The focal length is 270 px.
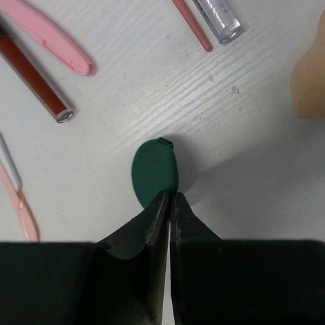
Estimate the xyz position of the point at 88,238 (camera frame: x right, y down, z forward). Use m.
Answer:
(-0.058, 0.061, 0.215)

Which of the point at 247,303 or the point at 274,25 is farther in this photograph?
the point at 274,25

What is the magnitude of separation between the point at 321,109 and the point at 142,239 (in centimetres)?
10.0

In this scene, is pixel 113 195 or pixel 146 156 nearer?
pixel 146 156

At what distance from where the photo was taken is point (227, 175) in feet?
0.538

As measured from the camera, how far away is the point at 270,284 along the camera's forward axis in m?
0.030

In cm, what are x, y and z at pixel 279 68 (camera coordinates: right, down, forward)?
(6.3, -5.1, 13.9)

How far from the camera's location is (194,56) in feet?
0.499

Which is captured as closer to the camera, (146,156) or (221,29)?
(221,29)

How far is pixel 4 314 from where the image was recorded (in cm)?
3.0

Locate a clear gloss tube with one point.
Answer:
[218, 16]

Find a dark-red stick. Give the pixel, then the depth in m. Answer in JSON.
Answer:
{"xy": [29, 67], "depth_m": 0.183}

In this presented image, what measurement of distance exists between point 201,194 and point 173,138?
4.0cm

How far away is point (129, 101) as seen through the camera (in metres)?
0.173

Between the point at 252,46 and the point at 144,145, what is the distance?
3.28 inches

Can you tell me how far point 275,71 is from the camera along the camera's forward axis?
14.0 cm

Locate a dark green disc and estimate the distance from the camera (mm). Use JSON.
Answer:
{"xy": [155, 173], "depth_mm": 158}

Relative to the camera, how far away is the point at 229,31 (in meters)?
0.135

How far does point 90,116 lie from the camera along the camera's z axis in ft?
0.607

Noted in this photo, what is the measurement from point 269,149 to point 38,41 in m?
0.163
